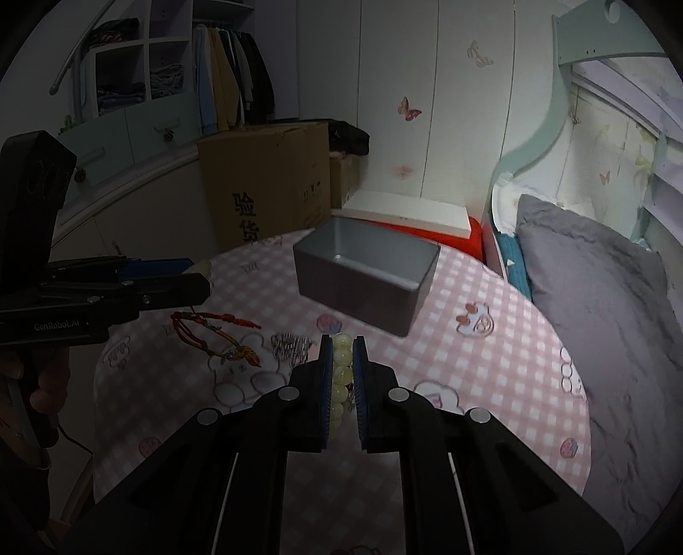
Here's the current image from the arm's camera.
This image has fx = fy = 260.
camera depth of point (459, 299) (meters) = 0.308
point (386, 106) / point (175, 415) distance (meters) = 1.432
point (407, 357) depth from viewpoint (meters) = 0.246
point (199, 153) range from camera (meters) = 0.840
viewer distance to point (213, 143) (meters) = 0.790
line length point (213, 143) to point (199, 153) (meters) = 0.097
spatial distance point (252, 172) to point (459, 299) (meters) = 0.786
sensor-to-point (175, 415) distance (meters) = 0.185
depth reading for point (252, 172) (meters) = 0.823
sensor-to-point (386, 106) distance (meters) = 1.129
